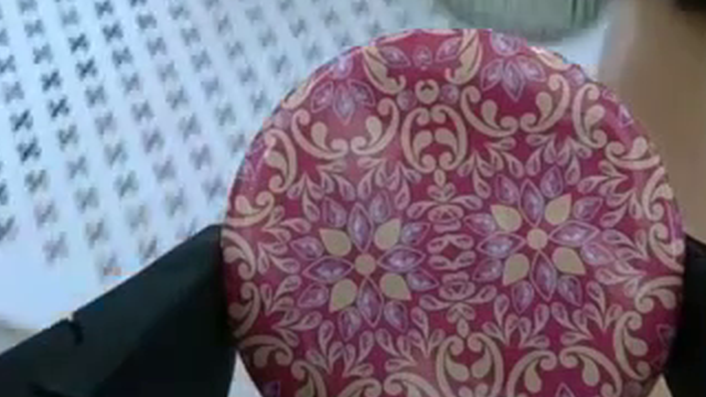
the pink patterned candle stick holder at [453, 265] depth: 9.3 cm
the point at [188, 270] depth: 8.9 cm
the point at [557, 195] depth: 9.3 cm
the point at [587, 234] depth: 9.2 cm
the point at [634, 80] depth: 41.2 cm
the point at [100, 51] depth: 22.9 cm
